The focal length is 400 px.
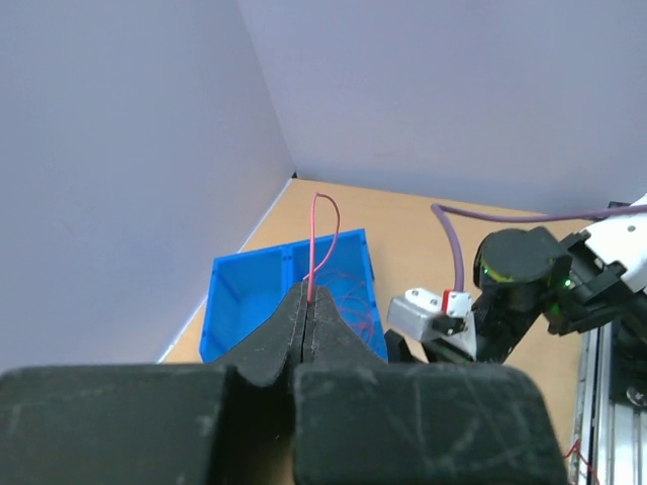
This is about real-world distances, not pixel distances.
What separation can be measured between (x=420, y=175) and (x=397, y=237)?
6.68 inches

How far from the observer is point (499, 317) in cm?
37.4

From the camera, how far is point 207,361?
2.147ft

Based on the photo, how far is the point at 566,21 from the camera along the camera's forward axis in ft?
1.926

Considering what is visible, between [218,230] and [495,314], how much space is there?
0.654 metres

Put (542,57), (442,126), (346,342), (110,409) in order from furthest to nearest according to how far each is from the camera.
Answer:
(442,126) → (542,57) → (346,342) → (110,409)

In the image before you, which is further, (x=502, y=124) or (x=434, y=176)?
(x=434, y=176)

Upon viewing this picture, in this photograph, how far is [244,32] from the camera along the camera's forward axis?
819 millimetres

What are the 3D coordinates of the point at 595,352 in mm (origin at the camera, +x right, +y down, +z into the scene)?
(421, 163, 612)

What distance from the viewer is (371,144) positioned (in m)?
0.917

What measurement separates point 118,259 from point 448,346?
0.567 metres

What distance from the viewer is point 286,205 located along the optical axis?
1022mm

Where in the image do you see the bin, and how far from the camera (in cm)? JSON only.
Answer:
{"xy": [243, 293], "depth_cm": 84.3}

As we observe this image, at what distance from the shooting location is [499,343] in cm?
37.7

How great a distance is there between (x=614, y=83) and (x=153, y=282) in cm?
86.1

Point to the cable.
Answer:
(312,237)

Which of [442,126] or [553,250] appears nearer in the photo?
[553,250]

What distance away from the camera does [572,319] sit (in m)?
0.376

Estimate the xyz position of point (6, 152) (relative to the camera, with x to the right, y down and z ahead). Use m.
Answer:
(-0.409, -0.123, 0.500)
